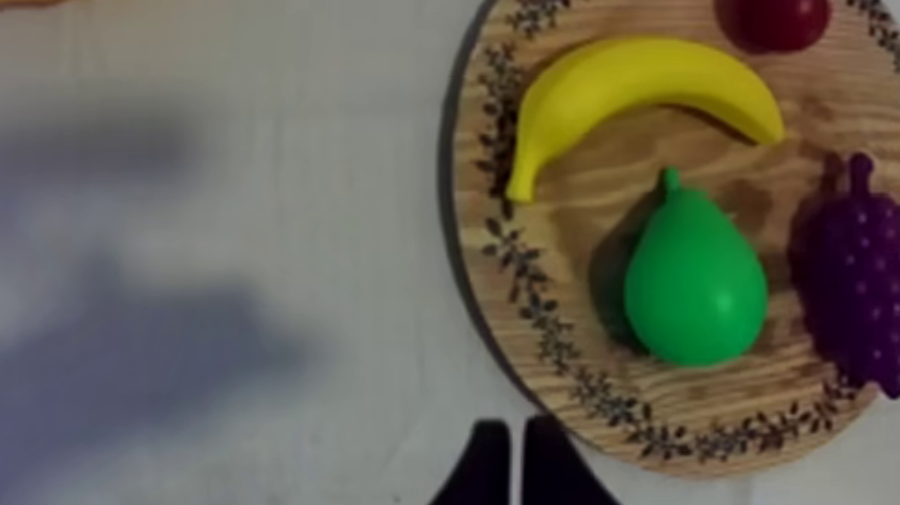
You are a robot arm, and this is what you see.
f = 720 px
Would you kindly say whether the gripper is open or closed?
The gripper looks nearly closed, with only a narrow gap between its dark fingers.

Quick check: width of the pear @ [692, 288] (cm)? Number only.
7.0

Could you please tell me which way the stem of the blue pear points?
The pear is green, not blue; its stem points up.

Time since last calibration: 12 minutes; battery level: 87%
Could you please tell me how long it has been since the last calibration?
It has been 12 minutes since the last calibration.

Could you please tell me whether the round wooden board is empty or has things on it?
It has things on it.

